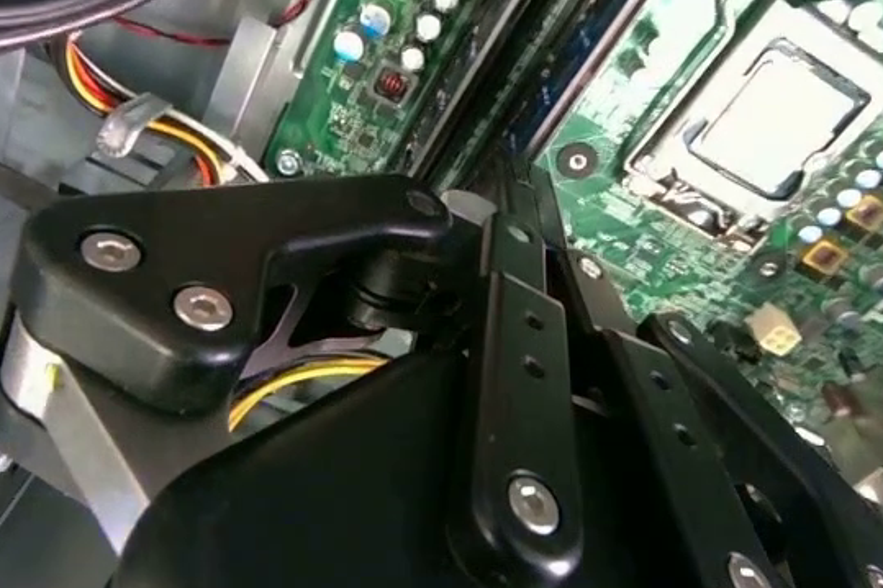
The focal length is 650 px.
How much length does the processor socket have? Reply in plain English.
About 66 millimetres, I think.

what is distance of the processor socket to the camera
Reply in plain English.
That's 173 millimetres.

